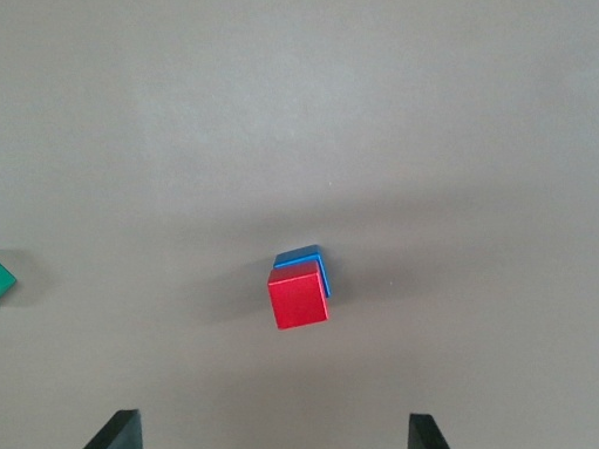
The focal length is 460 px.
Measured sideways from the fingers, the position of the blue block @ (304, 254) is 1 centimeter right.
Seen from the camera, the blue block @ (304, 254) lies at a depth of 48 centimeters.
The forward offset of the red block @ (297, 285) from the gripper's fingertips along the gripper's pointing direction is 26 centimeters.
